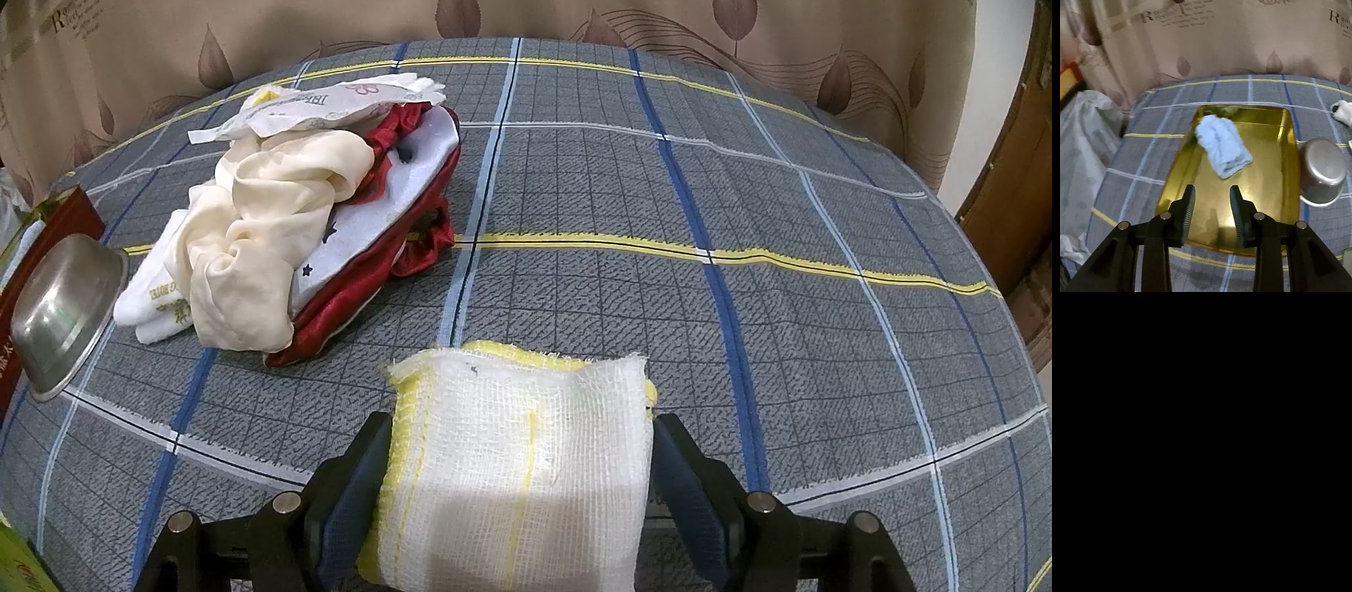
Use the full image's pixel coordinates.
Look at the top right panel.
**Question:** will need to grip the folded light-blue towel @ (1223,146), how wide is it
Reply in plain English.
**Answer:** About 2.5 in, judging by the image.

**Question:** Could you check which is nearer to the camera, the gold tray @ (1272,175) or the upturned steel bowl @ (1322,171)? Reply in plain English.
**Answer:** The upturned steel bowl is closest.

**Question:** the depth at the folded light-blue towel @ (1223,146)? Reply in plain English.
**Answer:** It's roughly 8.8 in from the lens.

